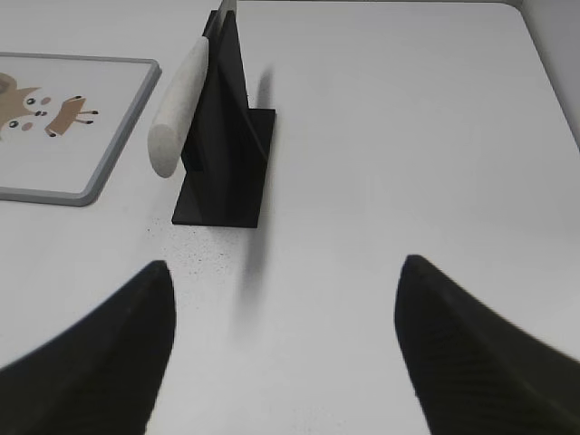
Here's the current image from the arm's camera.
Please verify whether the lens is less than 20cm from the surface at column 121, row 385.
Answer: yes
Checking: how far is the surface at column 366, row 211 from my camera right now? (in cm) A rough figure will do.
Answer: 40cm
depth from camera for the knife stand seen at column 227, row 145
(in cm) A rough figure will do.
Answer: 39cm
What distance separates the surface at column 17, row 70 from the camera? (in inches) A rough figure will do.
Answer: 22in
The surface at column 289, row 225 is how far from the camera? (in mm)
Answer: 399mm
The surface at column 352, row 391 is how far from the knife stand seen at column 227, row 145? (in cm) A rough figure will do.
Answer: 22cm
